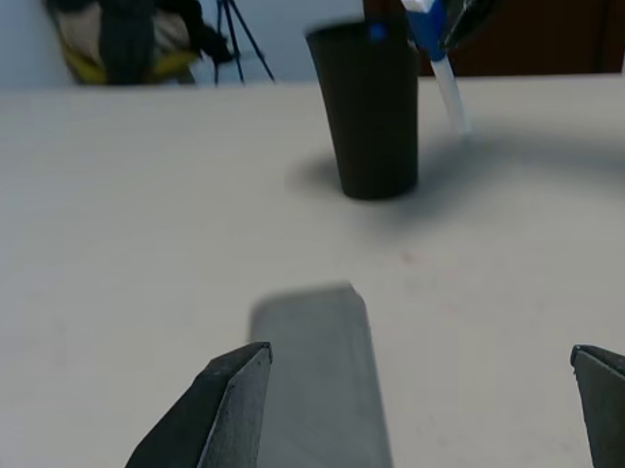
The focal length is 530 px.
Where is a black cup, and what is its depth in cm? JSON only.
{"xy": [366, 61], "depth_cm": 32.9}
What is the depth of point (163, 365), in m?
0.272
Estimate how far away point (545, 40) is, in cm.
164.8
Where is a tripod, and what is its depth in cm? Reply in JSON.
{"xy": [227, 6], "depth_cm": 195.2}
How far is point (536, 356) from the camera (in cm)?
25.0
